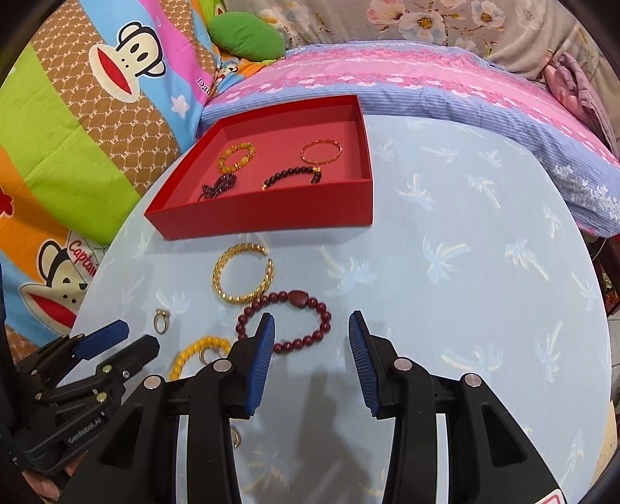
What's nearer the camera in this picture, the pale blue palm-print cloth @ (465, 233) or the pink striped pillow @ (388, 74)?
The pale blue palm-print cloth.
From where this photo was taken, how far away is point (380, 200), in centimetres?
Approximately 22.5cm.
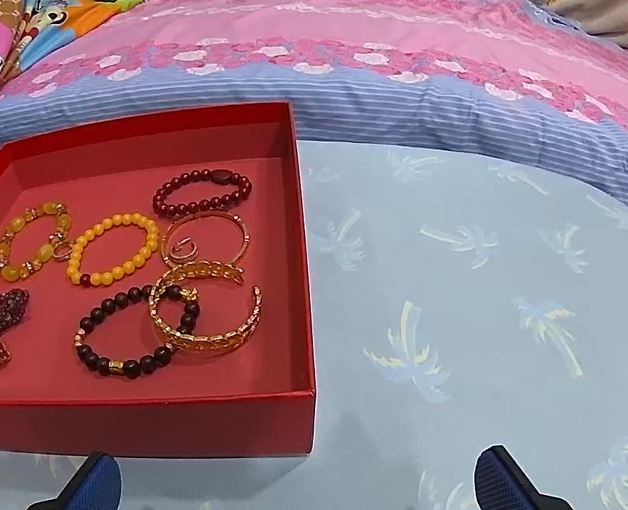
What's nearer the camera in this picture, point (47, 65) or point (11, 441)?
Point (11, 441).
From where this photo was taken, how far away is the table @ (474, 318), in centimetres?
Approximately 22.4cm.
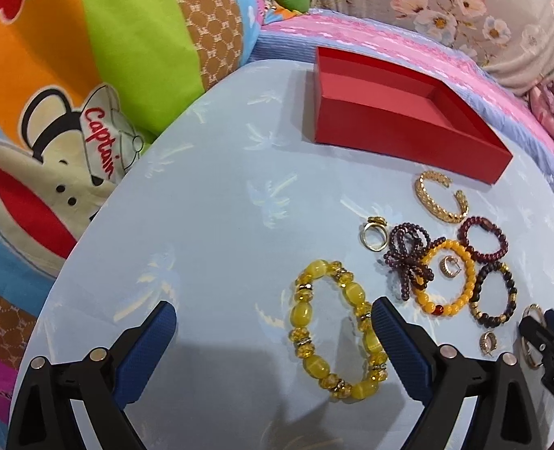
What's nearer the camera in this picture, point (353, 415) or point (365, 233)?
Point (353, 415).
From where this photo was taken, how far away is point (149, 359), in centimetres?
Approximately 8.1cm.
